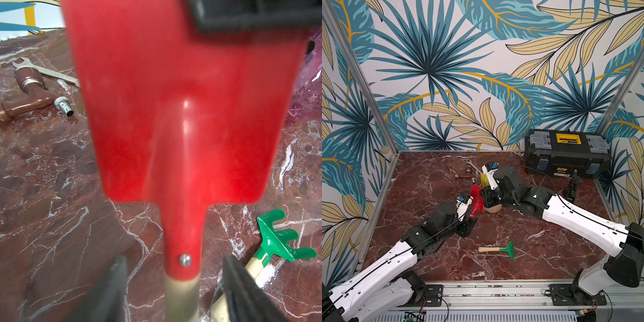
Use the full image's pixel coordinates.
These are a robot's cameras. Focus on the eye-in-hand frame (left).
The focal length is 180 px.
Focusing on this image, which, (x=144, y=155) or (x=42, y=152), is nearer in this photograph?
(x=144, y=155)

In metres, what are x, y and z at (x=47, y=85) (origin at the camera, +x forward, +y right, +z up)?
(0.358, -0.215, 0.134)

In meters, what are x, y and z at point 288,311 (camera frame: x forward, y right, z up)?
(0.229, 0.171, -0.189)

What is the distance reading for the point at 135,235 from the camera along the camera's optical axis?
0.256 m

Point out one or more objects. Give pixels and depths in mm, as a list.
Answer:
- silver metal wrench [47, 71]: 367 mm
- red plastic spade blade [181, 111]: 60 mm

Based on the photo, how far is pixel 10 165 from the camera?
0.933ft

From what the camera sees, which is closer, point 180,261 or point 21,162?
point 180,261

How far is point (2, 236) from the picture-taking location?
9.62 inches

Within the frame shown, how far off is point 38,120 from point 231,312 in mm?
365

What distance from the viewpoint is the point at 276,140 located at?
0.203 feet

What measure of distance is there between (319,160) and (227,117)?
0.409 m

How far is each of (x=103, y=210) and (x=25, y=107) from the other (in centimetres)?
20.7

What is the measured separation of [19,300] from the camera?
0.714 feet

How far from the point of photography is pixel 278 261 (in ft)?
0.837

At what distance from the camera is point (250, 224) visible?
27.5 centimetres

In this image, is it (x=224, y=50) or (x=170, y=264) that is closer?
(x=224, y=50)

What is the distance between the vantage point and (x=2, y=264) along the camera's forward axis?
23.1cm

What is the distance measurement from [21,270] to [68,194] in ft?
0.312
